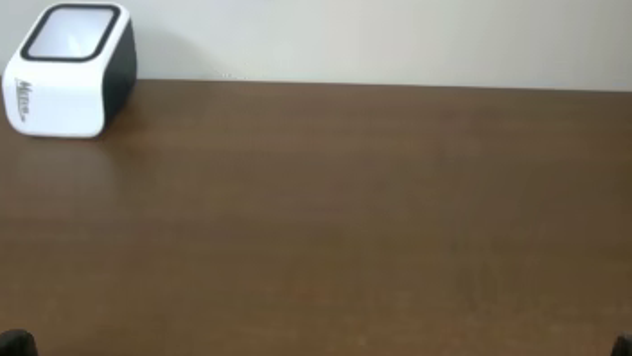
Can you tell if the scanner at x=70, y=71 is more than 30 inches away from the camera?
no
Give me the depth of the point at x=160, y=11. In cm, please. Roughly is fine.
60
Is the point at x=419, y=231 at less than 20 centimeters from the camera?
no
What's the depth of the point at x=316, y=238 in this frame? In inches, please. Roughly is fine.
16
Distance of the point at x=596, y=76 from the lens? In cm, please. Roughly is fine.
61
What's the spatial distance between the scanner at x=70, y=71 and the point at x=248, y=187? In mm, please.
190
